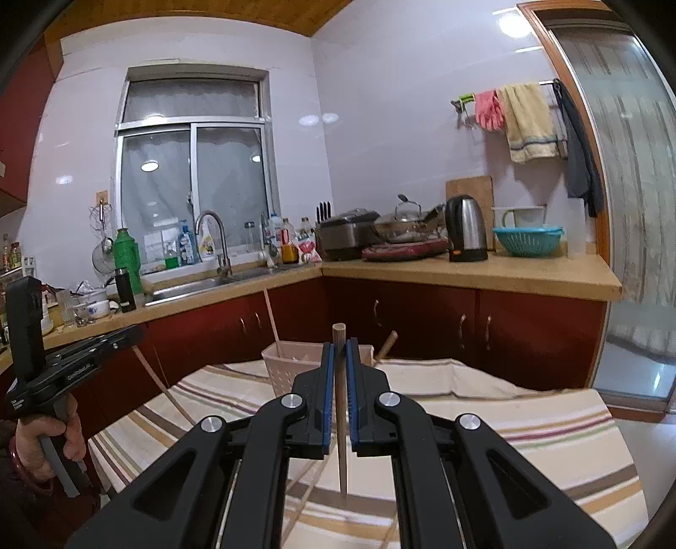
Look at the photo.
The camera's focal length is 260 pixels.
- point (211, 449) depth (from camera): 2 inches.
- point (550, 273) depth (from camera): 20 inches.
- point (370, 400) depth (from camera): 3 inches.
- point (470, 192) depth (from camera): 41 inches.
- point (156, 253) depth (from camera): 50 inches.
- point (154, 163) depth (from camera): 47 inches.
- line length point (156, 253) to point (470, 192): 69 inches.
